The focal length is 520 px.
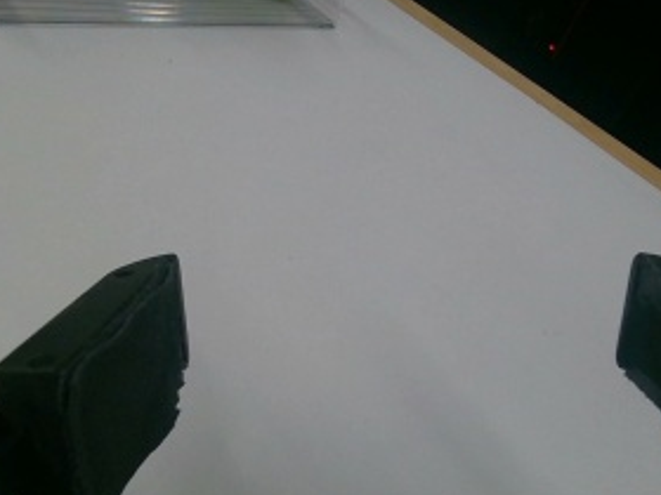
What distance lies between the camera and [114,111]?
0.255m

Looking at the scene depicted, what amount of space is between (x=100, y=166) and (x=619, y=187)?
0.333m

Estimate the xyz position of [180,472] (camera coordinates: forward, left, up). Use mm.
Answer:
(146, 42, -63)

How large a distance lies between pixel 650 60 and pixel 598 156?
1444 mm

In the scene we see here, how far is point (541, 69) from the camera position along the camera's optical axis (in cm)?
190.4

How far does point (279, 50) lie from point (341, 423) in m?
0.272

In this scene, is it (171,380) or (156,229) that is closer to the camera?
(171,380)

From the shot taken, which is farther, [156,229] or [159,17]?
[159,17]

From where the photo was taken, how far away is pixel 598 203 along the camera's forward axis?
12.90 inches

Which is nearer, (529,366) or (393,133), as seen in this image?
(529,366)

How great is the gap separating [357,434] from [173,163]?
5.79 inches

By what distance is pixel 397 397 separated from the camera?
182 millimetres

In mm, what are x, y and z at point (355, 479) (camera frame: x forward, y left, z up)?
(157, -8, -71)

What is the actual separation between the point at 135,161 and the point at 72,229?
50 millimetres

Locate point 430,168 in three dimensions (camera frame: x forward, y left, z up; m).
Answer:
(0.300, -0.059, 0.047)

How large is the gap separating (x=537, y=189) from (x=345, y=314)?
0.181 m

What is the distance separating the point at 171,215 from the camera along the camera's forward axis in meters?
0.216

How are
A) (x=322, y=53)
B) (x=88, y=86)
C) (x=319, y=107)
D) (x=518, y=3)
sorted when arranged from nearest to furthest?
(x=88, y=86) < (x=319, y=107) < (x=322, y=53) < (x=518, y=3)

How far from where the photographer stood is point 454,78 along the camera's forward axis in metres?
0.411

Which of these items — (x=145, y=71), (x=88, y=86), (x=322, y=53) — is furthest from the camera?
(x=322, y=53)

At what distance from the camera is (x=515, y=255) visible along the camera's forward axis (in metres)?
0.262

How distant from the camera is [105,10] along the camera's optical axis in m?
0.322

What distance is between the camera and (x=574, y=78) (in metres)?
1.757
